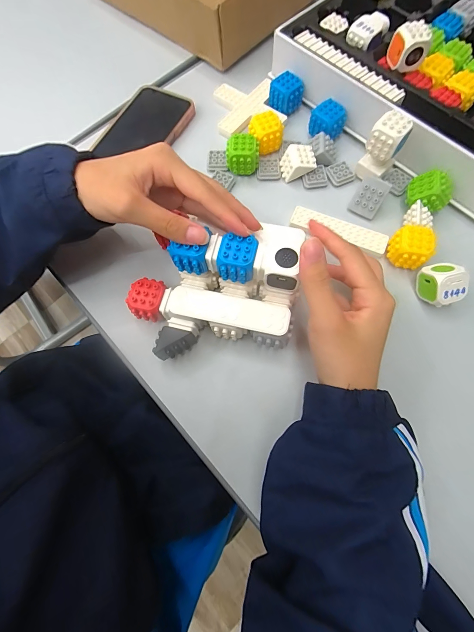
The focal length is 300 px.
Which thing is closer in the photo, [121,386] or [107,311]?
[107,311]

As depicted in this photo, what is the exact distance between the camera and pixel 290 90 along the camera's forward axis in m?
0.355

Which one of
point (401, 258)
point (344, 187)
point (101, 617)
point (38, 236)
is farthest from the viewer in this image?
point (344, 187)

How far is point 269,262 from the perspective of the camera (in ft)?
0.779

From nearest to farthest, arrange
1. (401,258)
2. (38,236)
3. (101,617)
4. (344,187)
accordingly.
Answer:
(101,617), (38,236), (401,258), (344,187)

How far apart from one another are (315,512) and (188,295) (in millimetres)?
192

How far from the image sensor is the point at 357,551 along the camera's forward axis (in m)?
0.179

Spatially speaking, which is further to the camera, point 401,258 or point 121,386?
point 121,386

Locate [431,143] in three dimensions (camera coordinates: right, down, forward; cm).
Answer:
(20.0, -17.8, 30.6)

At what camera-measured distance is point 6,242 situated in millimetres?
251

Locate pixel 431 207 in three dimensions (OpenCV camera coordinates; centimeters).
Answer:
(20.2, -11.2, 30.8)

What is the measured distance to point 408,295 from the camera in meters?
0.304

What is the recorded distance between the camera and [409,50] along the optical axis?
0.313m

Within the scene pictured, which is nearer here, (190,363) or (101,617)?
(101,617)

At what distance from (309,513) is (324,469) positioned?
32 millimetres

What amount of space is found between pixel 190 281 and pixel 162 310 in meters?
0.038

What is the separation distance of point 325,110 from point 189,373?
32.9 cm

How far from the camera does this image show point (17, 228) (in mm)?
243

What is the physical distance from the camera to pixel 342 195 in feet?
1.130

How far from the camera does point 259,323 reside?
25.7 cm

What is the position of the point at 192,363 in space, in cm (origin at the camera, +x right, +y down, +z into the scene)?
(-4.3, 4.7, 29.2)

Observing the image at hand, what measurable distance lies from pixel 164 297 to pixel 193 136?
0.246m

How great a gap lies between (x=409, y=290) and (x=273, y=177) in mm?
197
